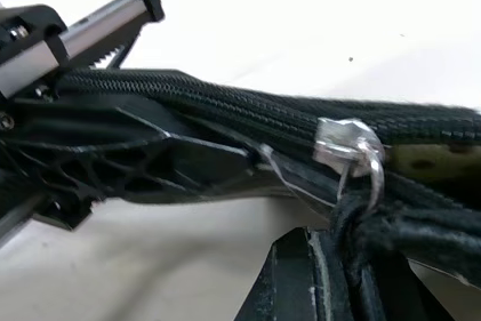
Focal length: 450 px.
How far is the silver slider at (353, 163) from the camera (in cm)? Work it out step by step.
Actual size ≈ 1.1 cm
Edge pixels: (317, 162), (382, 164)
Apparent size = √((382 - 317)² + (164 - 162)²) = 65 px
Depth = focal length × actual size / apparent size = 450 × 1.1 / 65 = 7.6 cm
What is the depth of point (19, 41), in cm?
12.0
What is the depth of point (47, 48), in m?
0.125
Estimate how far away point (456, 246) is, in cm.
6.8
